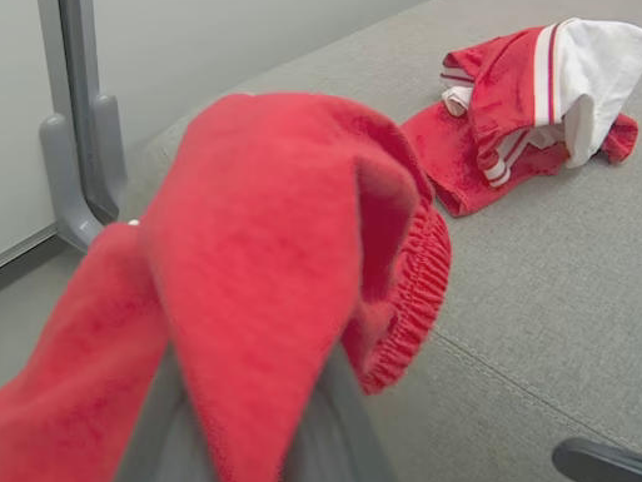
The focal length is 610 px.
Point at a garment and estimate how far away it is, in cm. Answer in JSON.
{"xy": [537, 85], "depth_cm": 42.9}
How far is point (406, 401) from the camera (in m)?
0.403
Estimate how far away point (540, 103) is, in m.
0.418
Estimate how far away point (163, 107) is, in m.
0.909
